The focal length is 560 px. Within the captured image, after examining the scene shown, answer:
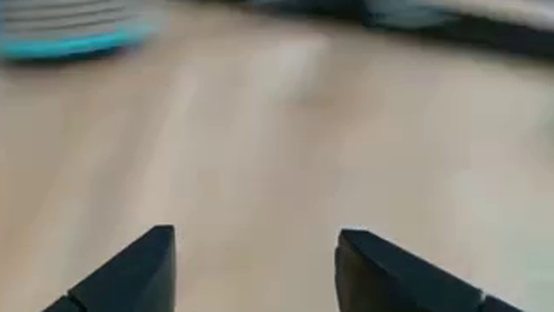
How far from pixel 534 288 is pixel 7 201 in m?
0.36

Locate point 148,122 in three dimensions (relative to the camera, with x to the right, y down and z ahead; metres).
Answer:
(-0.104, -0.027, 0.436)

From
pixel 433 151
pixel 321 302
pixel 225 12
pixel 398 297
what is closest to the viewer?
pixel 398 297

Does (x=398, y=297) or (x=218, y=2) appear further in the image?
(x=218, y=2)

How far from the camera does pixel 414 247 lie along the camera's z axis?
0.40m

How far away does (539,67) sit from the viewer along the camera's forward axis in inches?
24.98

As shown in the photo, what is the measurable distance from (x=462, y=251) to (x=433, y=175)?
0.245 feet

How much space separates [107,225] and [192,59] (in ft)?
0.71

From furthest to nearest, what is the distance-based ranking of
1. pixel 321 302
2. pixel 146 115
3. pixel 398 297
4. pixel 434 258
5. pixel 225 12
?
pixel 225 12, pixel 146 115, pixel 434 258, pixel 321 302, pixel 398 297

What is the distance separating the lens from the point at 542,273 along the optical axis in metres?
0.41

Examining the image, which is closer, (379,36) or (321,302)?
(321,302)

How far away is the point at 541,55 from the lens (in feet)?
2.12

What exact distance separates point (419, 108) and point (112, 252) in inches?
12.54

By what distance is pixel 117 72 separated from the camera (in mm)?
476

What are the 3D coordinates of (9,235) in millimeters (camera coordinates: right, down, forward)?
(-168, 50, 328)

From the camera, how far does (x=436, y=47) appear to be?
628 millimetres

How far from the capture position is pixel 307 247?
0.38m

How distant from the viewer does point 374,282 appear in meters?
0.09

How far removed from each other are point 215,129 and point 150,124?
0.05 meters

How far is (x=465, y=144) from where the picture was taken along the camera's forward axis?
0.50m

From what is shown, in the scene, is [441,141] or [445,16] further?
[445,16]

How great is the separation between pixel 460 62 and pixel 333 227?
0.991ft

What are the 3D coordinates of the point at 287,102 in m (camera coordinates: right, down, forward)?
(0.007, -0.048, 0.498)
